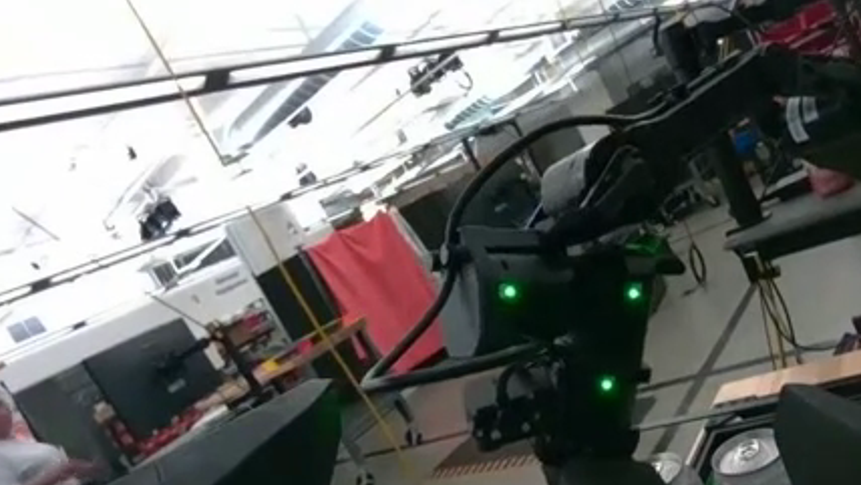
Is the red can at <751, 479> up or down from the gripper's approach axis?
Down
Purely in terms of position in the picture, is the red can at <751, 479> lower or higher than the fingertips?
Lower
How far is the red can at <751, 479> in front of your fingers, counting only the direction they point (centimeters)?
27.0 cm
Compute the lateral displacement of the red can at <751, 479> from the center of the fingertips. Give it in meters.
Right: 0.156 m
